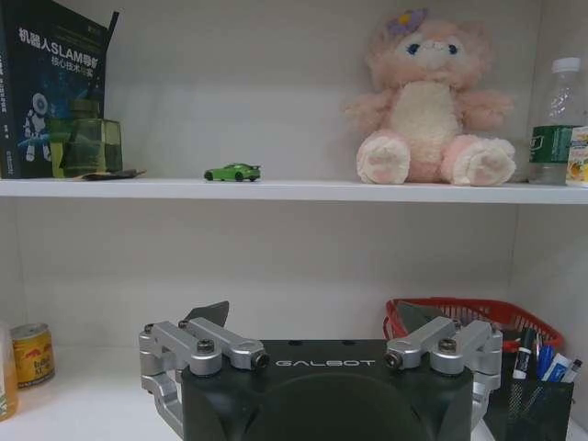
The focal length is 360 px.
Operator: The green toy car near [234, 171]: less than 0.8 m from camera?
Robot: yes
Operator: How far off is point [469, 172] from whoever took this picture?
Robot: 0.455 m
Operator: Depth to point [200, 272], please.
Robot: 0.702 m
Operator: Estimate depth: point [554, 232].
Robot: 0.581 m
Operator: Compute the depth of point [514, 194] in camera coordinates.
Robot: 0.436 m
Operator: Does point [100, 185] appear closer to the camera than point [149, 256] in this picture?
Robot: yes
